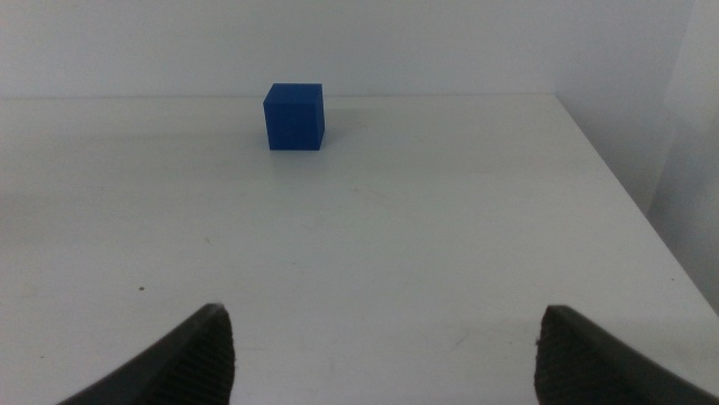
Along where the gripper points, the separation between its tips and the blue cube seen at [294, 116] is 395 mm.
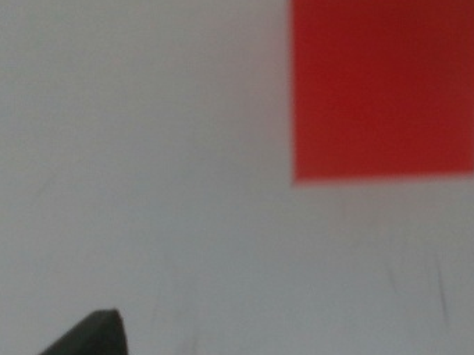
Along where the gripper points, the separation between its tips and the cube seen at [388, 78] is 64 mm.
